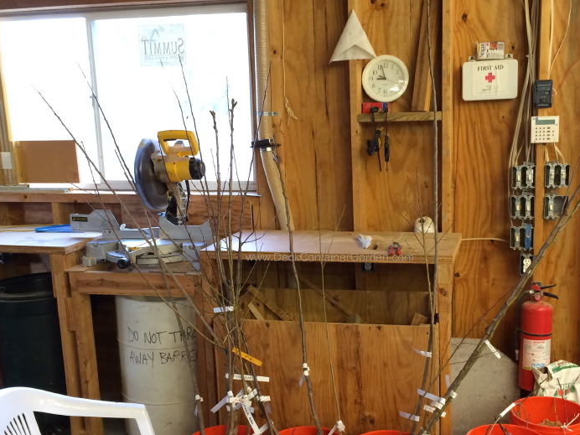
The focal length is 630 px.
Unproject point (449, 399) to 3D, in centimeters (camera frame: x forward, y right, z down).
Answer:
(208, 54, 62)

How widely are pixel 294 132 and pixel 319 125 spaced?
0.41 feet

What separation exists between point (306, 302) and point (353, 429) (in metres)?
0.68

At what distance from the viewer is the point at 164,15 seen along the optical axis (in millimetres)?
3232

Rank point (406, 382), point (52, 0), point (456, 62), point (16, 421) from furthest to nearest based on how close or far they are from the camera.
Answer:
point (52, 0) > point (456, 62) > point (406, 382) > point (16, 421)

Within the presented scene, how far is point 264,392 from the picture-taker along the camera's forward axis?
8.16 ft

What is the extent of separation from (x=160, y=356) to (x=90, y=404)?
668 millimetres

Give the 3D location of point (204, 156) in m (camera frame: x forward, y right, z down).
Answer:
(3.25, -0.43, -0.31)

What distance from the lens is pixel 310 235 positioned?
283 centimetres

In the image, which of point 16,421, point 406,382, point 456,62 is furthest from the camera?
point 456,62

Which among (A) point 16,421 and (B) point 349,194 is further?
(B) point 349,194

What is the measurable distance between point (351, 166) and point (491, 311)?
933mm

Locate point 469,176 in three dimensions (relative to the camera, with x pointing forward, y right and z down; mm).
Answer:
(2798, 809, -184)

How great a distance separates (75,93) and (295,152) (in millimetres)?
1285

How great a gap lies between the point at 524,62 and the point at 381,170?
0.76 m

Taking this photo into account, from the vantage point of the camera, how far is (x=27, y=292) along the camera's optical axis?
3234mm

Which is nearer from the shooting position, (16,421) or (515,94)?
(16,421)

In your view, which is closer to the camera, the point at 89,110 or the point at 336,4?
the point at 336,4

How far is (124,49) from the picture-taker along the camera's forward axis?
132 inches

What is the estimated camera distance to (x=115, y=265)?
2766 mm

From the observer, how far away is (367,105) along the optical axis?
2.80 meters

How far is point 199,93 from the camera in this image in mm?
3278

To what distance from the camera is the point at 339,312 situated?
2843mm
